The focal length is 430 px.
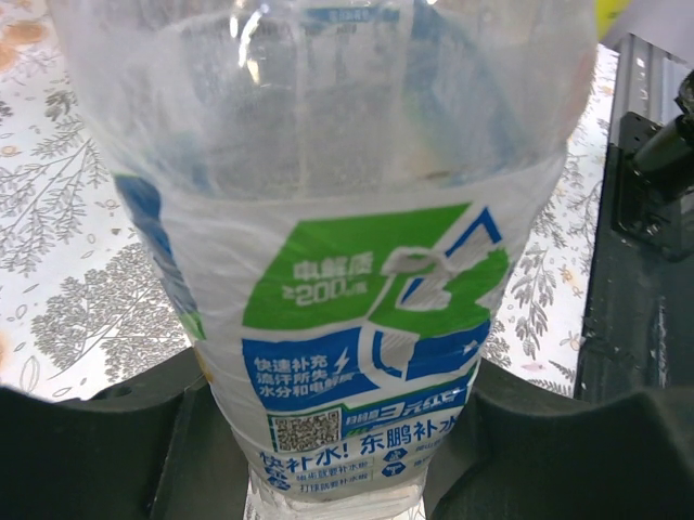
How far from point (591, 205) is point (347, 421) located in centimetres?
43.4

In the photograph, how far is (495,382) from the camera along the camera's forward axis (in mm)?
83

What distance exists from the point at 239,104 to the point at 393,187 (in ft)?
0.056

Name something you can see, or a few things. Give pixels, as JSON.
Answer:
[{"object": "clear bottle", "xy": [358, 314]}]

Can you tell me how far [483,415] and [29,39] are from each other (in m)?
0.451

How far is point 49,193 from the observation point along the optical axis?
29.0 centimetres

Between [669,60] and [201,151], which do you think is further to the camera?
[669,60]

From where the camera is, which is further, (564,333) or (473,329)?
(564,333)

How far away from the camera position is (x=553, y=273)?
0.360m

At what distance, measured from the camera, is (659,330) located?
1.173 feet

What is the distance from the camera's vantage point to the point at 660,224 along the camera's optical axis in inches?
16.48

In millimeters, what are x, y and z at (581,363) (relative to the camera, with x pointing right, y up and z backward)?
(189, -77, -328)

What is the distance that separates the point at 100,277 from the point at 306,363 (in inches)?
10.24

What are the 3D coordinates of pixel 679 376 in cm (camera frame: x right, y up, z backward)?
(27.5, -9.1, -33.8)

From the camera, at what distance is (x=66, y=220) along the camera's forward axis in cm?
28.3

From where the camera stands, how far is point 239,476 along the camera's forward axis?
9.9cm

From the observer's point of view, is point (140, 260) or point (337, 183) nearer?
point (337, 183)

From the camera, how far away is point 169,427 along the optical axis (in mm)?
67
